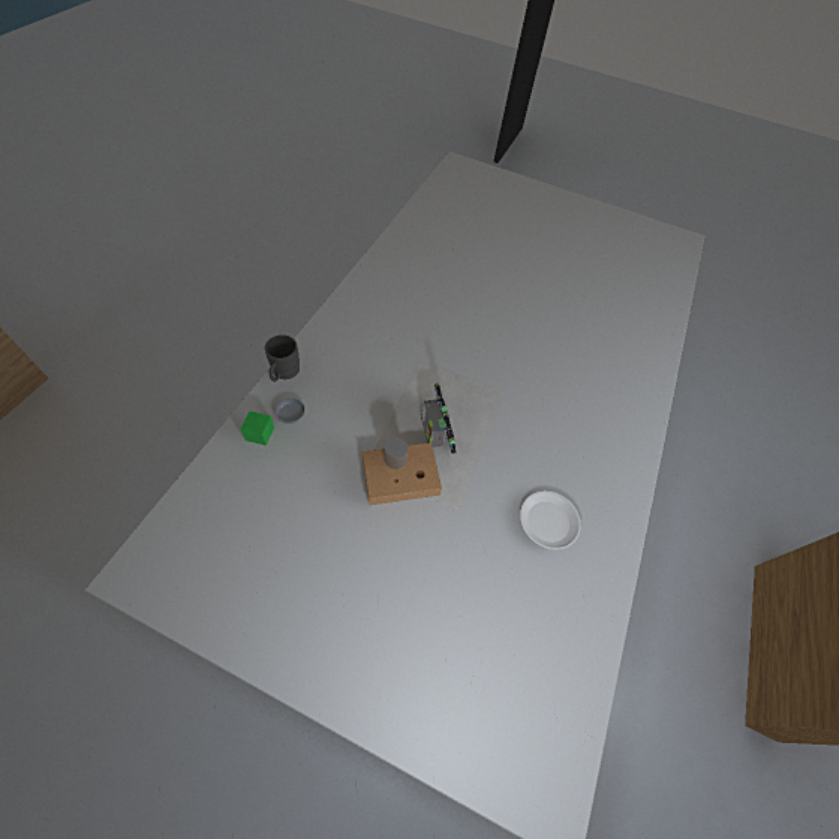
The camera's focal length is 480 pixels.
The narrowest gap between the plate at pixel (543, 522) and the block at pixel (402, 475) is 17.7 cm.
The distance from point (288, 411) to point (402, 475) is 32.5 cm.
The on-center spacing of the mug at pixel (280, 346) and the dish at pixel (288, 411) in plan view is 13.8 cm.
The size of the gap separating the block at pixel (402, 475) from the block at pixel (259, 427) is 22.0 cm.
